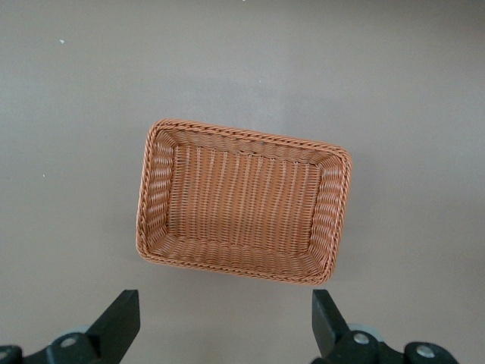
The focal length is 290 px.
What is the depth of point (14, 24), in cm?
52.6
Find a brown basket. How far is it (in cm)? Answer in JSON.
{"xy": [238, 201], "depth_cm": 56.2}
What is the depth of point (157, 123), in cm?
46.2
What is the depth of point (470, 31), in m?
0.53
